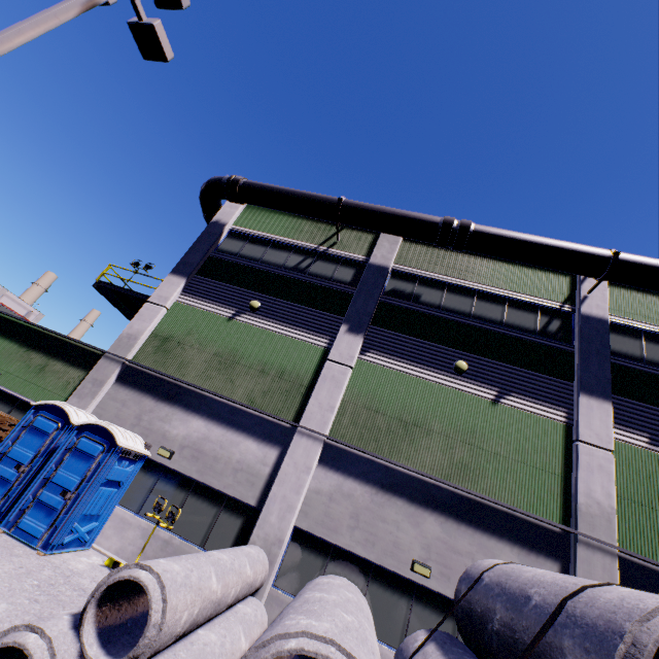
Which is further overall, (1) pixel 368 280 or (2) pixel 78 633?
(1) pixel 368 280

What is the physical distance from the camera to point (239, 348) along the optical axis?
40.6 feet

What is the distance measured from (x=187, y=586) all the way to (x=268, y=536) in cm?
496

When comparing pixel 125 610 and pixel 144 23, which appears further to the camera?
pixel 144 23

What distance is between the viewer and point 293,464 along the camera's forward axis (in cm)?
992

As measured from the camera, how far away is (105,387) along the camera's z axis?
11719 mm

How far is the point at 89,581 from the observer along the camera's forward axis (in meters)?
7.34

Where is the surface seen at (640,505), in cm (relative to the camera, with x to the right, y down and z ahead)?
(851, 480, 900)

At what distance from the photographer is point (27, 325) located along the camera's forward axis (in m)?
13.6

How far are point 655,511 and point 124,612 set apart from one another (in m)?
12.5

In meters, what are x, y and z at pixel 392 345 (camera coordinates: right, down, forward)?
(2.31, 0.58, 12.02)

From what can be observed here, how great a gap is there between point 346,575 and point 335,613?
4.54m

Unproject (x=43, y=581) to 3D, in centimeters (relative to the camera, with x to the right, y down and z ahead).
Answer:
(-569, 501, 656)

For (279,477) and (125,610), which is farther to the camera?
(279,477)

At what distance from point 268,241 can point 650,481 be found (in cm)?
1579

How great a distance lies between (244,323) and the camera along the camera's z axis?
12938mm

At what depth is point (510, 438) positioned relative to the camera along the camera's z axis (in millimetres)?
10109

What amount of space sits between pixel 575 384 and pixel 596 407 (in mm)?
865

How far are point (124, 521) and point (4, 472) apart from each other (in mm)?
3292

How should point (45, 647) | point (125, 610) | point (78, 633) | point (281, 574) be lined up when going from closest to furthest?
1. point (45, 647)
2. point (78, 633)
3. point (125, 610)
4. point (281, 574)

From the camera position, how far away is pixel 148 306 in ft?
44.1

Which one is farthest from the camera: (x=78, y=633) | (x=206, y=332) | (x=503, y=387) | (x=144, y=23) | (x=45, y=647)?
(x=206, y=332)

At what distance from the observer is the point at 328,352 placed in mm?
11859
